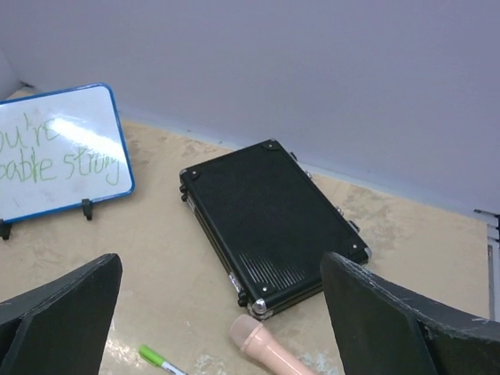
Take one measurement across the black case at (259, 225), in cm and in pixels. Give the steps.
True span ≈ 20.6 cm
Endpoints: (214, 250), (321, 193)
Apparent span = √((321 − 214)² + (250 − 193)²) = 121 px
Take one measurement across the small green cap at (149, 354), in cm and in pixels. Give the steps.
True span ≈ 3.8 cm
Endpoints: (140, 348), (161, 363)
Apparent span = √((161 − 140)² + (363 − 348)²) = 26 px
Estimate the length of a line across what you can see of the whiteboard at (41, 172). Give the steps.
True span ≈ 20.8 cm
Endpoints: (24, 98), (51, 212)
Apparent span = √((51 − 24)² + (212 − 98)²) = 117 px
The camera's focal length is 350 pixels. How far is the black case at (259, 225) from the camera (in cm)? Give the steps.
Distance from the camera = focal length × true span ÷ apparent span = 350 × 20.6 ÷ 121 = 59.6 cm
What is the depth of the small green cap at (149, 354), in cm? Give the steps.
Distance from the camera = focal length × true span ÷ apparent span = 350 × 3.8 ÷ 26 = 51.2 cm
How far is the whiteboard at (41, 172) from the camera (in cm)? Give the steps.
Distance from the camera = focal length × true span ÷ apparent span = 350 × 20.8 ÷ 117 = 62.2 cm
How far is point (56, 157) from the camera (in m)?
0.63
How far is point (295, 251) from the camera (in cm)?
53.1
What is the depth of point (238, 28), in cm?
58.9
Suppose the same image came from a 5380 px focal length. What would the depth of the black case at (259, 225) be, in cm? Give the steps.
Distance from the camera = focal length × true span ÷ apparent span = 5380 × 20.6 ÷ 121 = 915.9 cm
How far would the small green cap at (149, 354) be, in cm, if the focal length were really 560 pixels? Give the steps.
Distance from the camera = focal length × true span ÷ apparent span = 560 × 3.8 ÷ 26 = 81.8 cm
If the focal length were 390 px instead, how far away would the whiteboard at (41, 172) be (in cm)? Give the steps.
Distance from the camera = focal length × true span ÷ apparent span = 390 × 20.8 ÷ 117 = 69.3 cm
